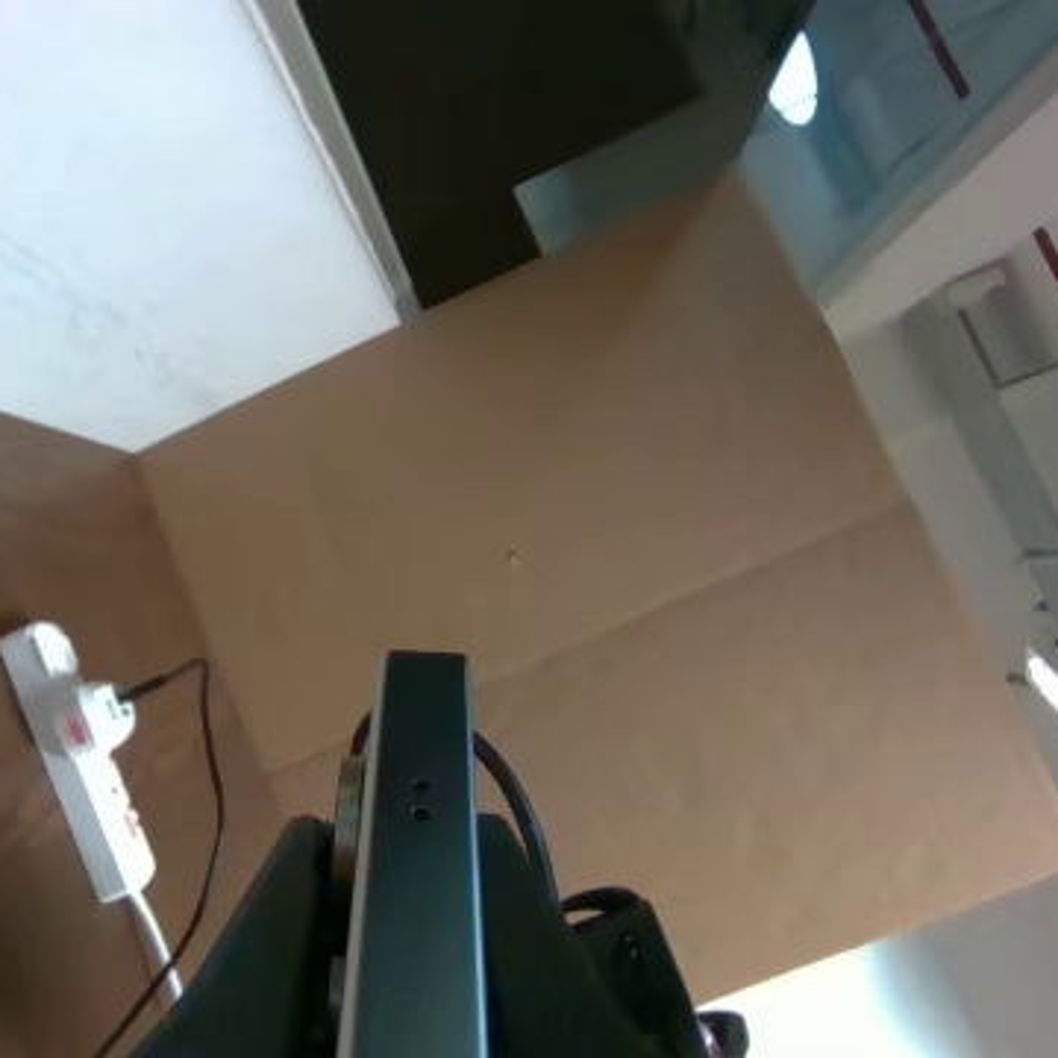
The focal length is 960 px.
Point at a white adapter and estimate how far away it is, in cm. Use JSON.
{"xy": [77, 718], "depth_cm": 66.4}
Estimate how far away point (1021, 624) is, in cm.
322.5
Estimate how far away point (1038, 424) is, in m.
2.89
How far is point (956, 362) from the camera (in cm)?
316.7
